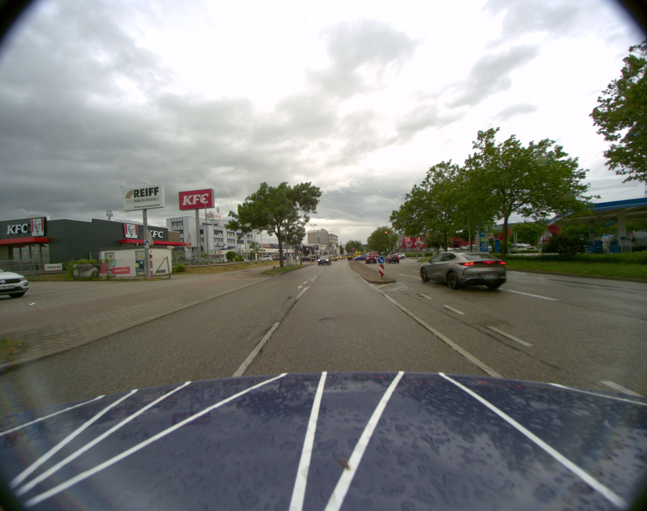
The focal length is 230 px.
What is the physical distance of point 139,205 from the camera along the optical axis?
49.8ft

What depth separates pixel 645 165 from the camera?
37.6 feet

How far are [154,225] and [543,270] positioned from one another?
43.5m

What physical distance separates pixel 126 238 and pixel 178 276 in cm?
1590

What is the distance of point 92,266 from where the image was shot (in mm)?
16631

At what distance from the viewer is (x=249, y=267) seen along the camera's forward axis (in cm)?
3094

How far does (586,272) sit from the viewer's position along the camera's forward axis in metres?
12.7

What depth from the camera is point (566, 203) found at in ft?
56.6

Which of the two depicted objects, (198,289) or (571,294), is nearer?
(571,294)

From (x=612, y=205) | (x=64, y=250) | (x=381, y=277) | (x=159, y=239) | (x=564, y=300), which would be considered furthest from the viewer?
(x=159, y=239)

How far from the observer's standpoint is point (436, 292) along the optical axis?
9535mm

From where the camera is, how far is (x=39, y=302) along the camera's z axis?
869 centimetres

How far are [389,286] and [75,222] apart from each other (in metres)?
32.3

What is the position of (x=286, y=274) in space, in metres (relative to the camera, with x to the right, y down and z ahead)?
(-3.49, 1.48, 20.78)

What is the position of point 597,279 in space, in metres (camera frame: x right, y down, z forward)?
(14.14, 1.09, 11.78)

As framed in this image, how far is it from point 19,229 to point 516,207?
49.9m

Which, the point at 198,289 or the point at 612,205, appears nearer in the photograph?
the point at 198,289

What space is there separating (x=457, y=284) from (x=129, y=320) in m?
11.0

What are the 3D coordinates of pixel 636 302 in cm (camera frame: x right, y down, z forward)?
(956, 137, 696)

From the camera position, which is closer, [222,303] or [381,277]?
[222,303]

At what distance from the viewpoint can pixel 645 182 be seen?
38.7 feet

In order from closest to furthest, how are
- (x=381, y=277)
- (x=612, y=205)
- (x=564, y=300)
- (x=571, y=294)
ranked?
1. (x=564, y=300)
2. (x=571, y=294)
3. (x=381, y=277)
4. (x=612, y=205)

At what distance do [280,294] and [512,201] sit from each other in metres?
21.9
